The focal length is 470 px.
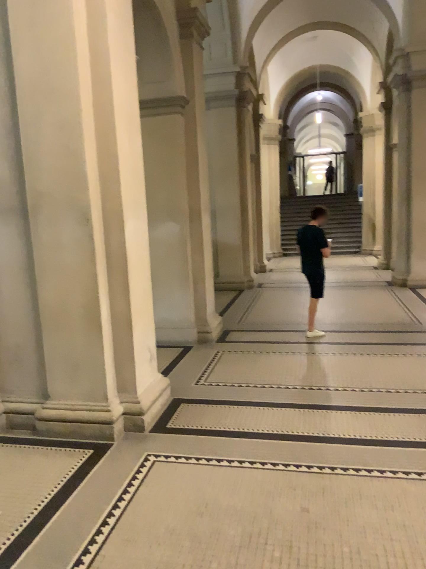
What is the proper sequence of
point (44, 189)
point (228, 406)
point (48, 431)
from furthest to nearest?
point (228, 406) → point (48, 431) → point (44, 189)

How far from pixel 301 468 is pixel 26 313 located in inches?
100

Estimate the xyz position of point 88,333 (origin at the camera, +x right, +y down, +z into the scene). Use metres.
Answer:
(-1.01, 0.41, 3.81)

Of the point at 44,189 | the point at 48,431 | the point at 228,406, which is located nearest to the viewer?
the point at 44,189

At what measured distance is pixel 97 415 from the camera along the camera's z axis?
387 centimetres

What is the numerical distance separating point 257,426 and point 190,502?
1118mm

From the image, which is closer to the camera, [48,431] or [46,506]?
[46,506]

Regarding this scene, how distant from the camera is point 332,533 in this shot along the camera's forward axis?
8.61ft

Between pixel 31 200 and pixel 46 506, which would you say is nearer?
pixel 46 506

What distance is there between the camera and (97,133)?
12.0 ft

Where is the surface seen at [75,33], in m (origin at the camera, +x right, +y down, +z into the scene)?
(-1.02, -1.83, 3.48)

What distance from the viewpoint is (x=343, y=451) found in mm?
3473

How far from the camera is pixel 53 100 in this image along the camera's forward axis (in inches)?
140

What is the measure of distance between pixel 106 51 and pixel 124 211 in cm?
122

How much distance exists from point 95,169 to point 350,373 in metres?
3.22

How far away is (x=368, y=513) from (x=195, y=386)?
7.82 feet

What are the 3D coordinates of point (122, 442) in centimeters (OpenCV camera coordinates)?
(-73, 127, 378)

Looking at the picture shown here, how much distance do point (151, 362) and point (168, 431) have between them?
65 centimetres

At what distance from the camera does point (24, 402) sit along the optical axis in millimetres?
4074

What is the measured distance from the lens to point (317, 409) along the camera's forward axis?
13.7 ft

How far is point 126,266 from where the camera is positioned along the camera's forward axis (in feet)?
12.6

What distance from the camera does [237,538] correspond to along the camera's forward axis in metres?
2.63
